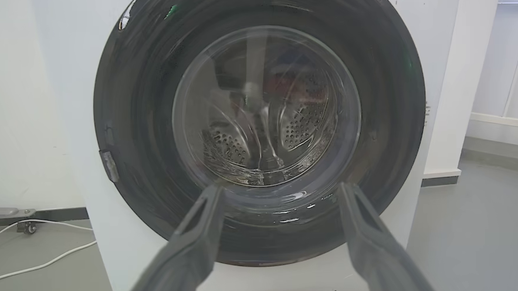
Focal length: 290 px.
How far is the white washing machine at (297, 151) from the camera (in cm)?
48.3
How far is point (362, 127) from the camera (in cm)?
48.0
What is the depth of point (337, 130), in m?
0.519
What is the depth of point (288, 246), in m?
0.519
